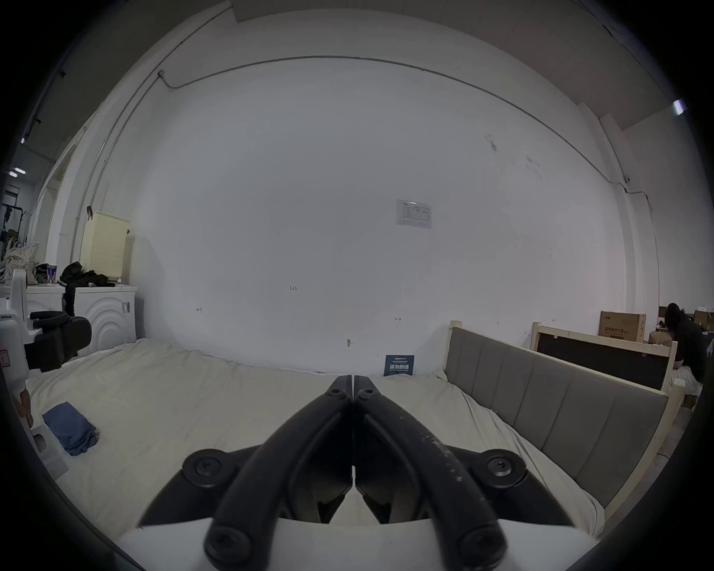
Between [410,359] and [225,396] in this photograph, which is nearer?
[225,396]

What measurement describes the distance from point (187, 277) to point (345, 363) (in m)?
1.169

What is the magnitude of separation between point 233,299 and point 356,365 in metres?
0.825

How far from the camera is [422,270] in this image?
1.206 m

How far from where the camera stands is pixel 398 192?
1.206 metres

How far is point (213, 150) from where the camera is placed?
3.672 ft

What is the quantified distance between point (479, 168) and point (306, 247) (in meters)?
1.380

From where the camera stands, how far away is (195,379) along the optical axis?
70.1cm

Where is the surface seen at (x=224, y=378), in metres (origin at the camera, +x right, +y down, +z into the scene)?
(-0.615, 0.431, 0.796)

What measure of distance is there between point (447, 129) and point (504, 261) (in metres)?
1.102

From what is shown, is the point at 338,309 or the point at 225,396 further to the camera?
the point at 338,309

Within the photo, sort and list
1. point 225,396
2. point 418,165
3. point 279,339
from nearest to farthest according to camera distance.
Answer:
point 225,396 < point 279,339 < point 418,165

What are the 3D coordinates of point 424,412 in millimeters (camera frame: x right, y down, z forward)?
(262, 493, 708)

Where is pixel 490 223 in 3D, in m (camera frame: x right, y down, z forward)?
(0.931, -0.441, 1.249)

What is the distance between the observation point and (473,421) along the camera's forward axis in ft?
1.939

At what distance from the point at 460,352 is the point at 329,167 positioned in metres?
1.308

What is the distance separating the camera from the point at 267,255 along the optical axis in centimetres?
114.6

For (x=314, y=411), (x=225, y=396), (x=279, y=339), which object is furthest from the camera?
(x=279, y=339)

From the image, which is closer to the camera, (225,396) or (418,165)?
(225,396)

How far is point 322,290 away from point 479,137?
1.742 metres

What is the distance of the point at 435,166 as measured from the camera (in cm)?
122.8

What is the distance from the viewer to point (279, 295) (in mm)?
1145

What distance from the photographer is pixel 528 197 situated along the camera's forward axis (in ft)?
4.225
